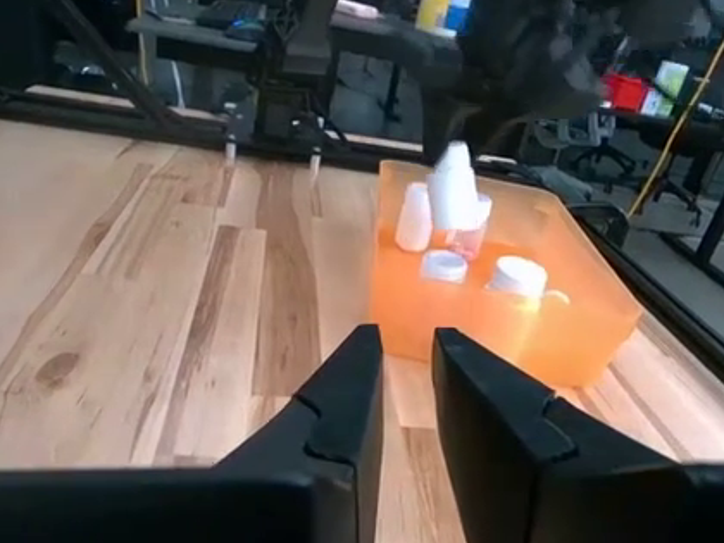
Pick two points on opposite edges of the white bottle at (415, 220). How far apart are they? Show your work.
Actual size ≈ 6.6 cm
Edges: (409, 251), (423, 183)
Size in pixels = √((423 - 409)² + (251 - 183)²) = 69 px
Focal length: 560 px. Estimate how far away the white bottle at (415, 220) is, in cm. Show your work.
Depth = focal length · actual size / size in pixels = 560 · 6.6 / 69 = 53.6 cm
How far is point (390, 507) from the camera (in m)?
0.276
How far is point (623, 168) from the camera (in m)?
3.474
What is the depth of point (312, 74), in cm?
67.5
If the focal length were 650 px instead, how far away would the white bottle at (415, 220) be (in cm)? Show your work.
Depth = focal length · actual size / size in pixels = 650 · 6.6 / 69 = 62.2 cm
